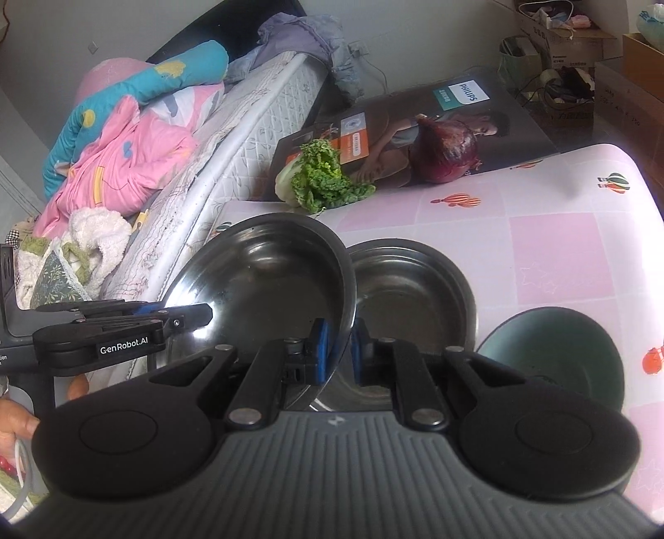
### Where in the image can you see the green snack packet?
No green snack packet in view, so I can't say.

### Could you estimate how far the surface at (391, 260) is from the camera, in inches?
Relative to the camera, the surface at (391, 260) sits at a depth of 11 inches.

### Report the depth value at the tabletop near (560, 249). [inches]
The tabletop near (560, 249) has a depth from the camera of 9 inches.

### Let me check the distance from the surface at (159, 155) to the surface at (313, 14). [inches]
distance from the surface at (159, 155) to the surface at (313, 14) is roughly 45 inches

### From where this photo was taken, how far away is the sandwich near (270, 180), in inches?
This image doesn't seem to have a sandwich in it.

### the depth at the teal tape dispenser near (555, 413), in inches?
This photo doesn't show any teal tape dispenser.

